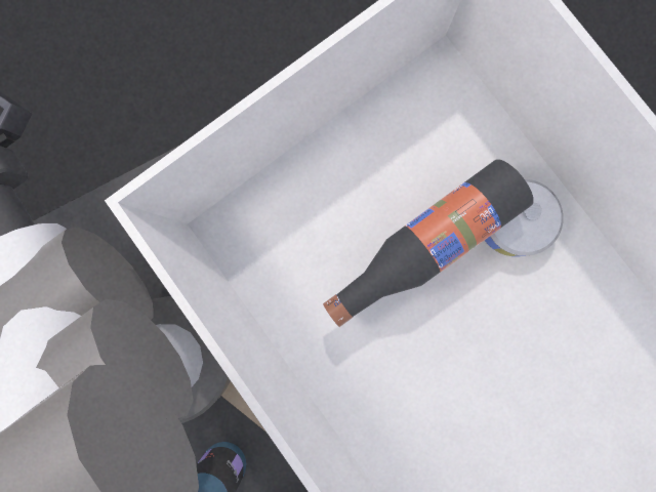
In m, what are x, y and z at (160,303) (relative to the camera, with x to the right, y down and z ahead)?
(-0.186, 0.064, 0.499)

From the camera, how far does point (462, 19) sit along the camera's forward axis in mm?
491

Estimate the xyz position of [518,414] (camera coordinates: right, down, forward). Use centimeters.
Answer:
(21.7, 19.2, 51.2)

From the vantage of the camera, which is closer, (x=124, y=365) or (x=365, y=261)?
(x=124, y=365)

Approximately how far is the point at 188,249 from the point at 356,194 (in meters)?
0.201

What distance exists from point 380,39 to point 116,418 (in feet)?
1.250

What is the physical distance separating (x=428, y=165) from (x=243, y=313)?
27.5cm

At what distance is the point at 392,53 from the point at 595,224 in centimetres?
30.5

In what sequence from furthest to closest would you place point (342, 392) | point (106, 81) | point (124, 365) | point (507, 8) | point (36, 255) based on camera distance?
point (106, 81) → point (342, 392) → point (507, 8) → point (36, 255) → point (124, 365)

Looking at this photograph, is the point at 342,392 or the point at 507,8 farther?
the point at 342,392

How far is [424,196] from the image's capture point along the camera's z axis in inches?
20.87

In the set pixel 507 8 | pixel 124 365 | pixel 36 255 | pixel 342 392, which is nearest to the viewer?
pixel 124 365

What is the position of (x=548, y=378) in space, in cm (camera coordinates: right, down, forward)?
(25.2, 15.2, 51.3)

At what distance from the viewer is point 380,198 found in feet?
1.744

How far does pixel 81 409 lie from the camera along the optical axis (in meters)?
0.242

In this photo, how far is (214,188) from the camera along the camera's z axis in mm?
489

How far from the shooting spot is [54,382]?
0.951 ft

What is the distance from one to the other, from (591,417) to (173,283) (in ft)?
1.566

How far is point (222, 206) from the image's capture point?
1.763 feet

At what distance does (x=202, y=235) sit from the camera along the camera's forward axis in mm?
536

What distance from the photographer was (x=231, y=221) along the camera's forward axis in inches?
21.10

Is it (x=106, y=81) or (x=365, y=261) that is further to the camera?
(x=106, y=81)

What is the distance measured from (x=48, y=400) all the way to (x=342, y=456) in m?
0.316
